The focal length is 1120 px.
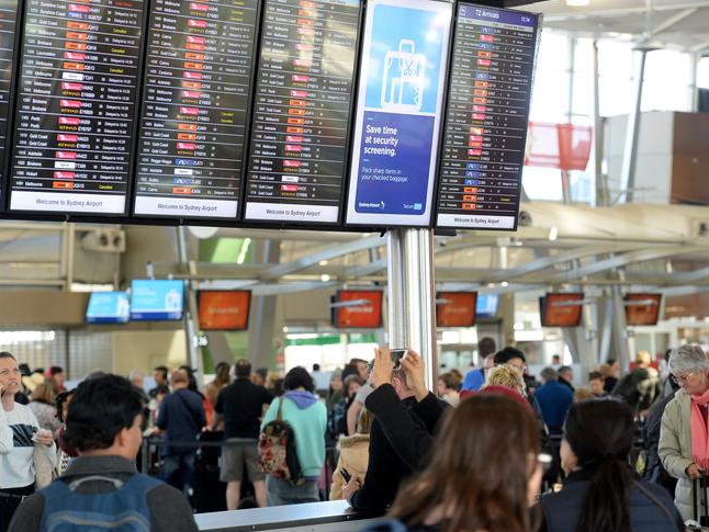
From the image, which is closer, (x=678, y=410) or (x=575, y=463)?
(x=575, y=463)

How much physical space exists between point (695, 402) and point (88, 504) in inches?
138

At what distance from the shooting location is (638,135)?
21612mm

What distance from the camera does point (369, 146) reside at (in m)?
4.99

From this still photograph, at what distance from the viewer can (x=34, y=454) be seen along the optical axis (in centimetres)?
531

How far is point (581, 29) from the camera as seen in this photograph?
17017 mm

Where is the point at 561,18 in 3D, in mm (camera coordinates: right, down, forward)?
(2853, -3421, 15400)

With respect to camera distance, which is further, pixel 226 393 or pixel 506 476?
pixel 226 393

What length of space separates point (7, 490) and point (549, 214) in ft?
43.4

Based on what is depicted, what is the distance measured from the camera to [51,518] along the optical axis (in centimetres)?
259

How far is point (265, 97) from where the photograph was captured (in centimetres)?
472

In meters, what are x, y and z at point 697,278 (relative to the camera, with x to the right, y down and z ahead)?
(7.51, 0.26, 24.46)

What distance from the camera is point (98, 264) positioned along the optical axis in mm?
24575

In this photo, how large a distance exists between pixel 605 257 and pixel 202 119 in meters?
19.8

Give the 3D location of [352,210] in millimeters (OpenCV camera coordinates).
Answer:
(-7, -248, 4945)

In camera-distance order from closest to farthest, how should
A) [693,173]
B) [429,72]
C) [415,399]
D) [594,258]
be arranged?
[415,399] → [429,72] → [693,173] → [594,258]

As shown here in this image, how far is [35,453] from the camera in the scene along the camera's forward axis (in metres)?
5.30

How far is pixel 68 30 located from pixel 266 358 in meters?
18.3

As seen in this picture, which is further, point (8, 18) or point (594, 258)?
point (594, 258)

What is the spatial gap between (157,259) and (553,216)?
34.1ft

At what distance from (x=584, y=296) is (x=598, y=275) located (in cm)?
128

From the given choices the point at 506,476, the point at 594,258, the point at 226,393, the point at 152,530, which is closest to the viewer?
the point at 506,476

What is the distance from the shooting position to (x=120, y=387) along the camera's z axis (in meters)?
2.66
